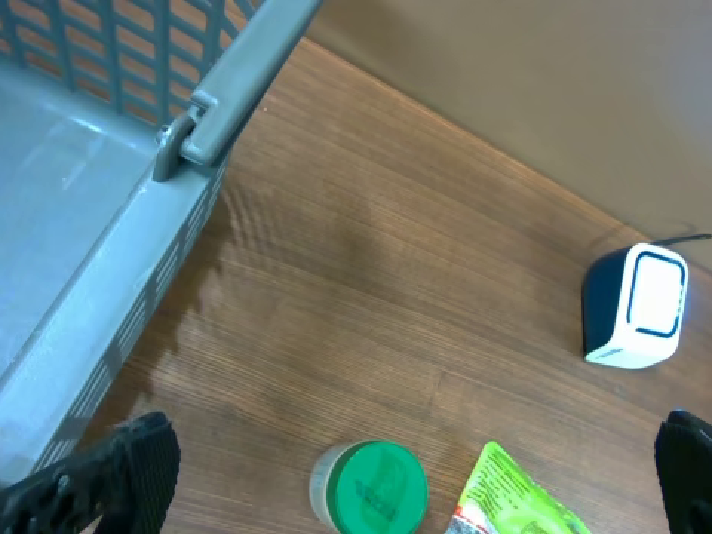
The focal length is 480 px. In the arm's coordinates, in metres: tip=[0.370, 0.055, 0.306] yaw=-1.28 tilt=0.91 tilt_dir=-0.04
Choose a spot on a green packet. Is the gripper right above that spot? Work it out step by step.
Green packet: at (505, 505)
Where the gripper would land: (254, 454)
Offset right in the picture: about 0.211 m
Offset up in the picture: about -0.037 m
Picture right, in the arm's axes = (cos(yaw), sin(yaw)) = (cos(-1.28), sin(-1.28)) = (0.287, -0.958)
Picture up, in the arm's axes = (-sin(yaw), cos(yaw)) = (0.958, 0.287)
Move = offset right * picture right + offset up * picture up = 0.211 * (0.287, -0.958) + (-0.037) * (0.958, 0.287) = (0.025, -0.213) m
Target = tip + move = (0.370, 0.055) + (0.025, -0.213) = (0.395, -0.158) m
Distance to move = sqrt(0.025^2 + (-0.213)^2) = 0.214 m
Lined up (within 0.02 m)? 0.214 >= 0.02, so no
